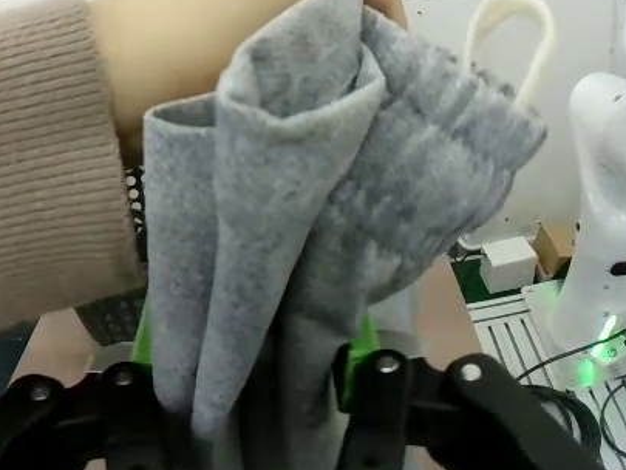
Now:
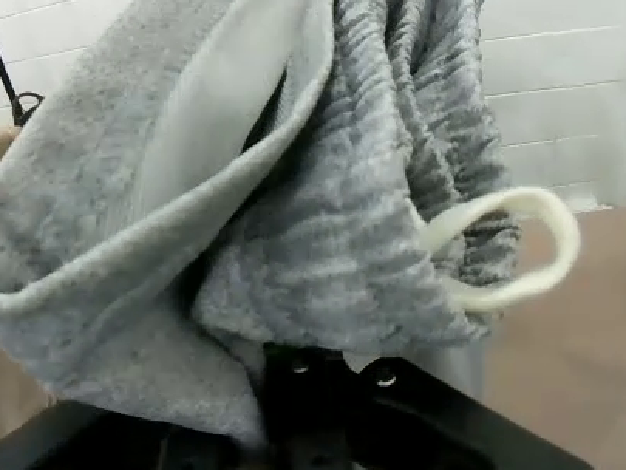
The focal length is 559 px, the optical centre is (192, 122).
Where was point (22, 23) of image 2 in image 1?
out of view
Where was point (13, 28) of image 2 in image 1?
out of view
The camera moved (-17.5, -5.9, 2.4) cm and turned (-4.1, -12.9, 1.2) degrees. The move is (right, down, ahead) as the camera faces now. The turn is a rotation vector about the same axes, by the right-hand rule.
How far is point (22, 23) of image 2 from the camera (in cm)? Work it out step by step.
In image 1: out of view, so can't triangulate
Depth ≈ 210.6 cm
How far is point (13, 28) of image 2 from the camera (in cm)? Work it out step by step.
In image 1: out of view, so can't triangulate
Depth ≈ 212.9 cm
